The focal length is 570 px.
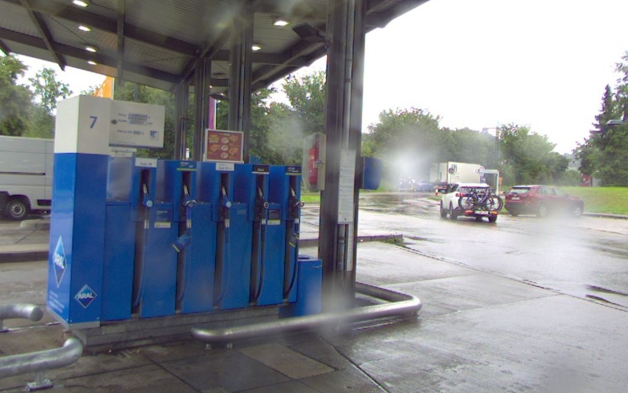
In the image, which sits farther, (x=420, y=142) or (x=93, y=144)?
(x=420, y=142)

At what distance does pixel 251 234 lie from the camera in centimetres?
558

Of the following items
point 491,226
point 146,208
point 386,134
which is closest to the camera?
point 146,208

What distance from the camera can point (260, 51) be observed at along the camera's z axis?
18.9 metres

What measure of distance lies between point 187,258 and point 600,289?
20.1 feet

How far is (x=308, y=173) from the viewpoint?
20.9ft

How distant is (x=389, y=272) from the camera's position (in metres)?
8.77

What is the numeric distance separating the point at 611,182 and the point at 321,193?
45521 millimetres

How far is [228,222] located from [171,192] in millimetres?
687

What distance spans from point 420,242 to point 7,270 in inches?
336

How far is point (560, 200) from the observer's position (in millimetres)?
32516

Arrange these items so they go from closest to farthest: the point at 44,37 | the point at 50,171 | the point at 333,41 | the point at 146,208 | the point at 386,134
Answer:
the point at 50,171 < the point at 146,208 < the point at 333,41 < the point at 44,37 < the point at 386,134

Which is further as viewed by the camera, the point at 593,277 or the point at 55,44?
the point at 55,44

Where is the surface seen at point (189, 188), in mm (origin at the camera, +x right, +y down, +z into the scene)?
(-1192, -69, 5379)

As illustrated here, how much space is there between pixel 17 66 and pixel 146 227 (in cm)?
4232

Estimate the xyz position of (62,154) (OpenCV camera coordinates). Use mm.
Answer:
(-2026, -319, 4401)

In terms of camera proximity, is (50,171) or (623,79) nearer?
(50,171)

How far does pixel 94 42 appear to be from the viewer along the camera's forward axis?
1931cm

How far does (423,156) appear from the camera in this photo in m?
81.7

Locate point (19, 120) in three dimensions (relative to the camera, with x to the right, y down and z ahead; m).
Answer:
(-21.55, -5.35, 39.65)

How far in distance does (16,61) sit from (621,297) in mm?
42434

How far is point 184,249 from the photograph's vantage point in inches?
196

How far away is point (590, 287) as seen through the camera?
861 centimetres
